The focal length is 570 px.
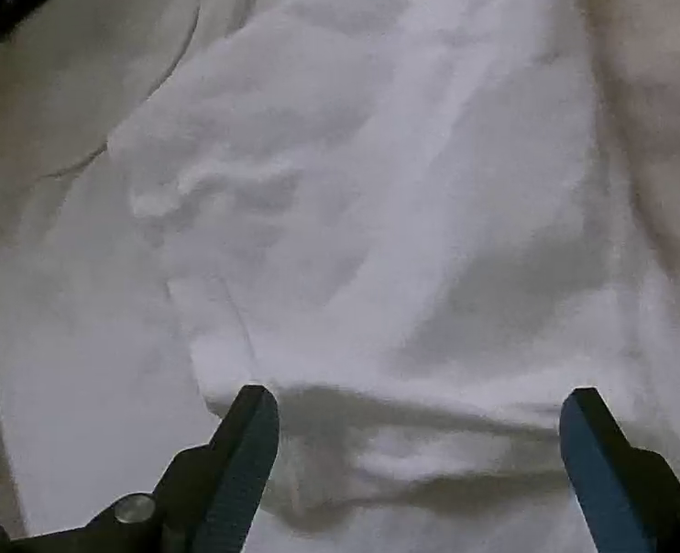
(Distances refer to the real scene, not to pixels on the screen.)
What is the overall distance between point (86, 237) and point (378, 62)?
11.5cm

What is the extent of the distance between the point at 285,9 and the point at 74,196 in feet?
0.33

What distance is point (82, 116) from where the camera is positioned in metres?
0.19

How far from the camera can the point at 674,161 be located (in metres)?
0.13

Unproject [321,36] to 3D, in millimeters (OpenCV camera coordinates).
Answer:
(-7, -72, 160)

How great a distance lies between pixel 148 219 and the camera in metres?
0.17

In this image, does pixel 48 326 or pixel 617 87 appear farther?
pixel 48 326

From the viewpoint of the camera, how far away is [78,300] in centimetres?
18.3

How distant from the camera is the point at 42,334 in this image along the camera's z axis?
7.36 inches

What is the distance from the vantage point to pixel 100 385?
17.8 centimetres

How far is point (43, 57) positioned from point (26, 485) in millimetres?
171

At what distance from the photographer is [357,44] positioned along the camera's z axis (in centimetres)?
15.7

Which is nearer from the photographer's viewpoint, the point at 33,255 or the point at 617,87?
the point at 617,87

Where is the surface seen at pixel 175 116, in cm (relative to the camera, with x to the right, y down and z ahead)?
(-5.3, -4.9, 16.8)

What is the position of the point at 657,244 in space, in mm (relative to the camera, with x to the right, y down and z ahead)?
(84, -8, 133)

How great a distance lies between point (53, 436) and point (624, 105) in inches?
8.59

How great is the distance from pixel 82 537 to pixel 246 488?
0.03 m

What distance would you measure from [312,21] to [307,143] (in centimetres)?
4.1

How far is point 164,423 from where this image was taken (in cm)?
17.0

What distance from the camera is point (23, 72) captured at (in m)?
0.20
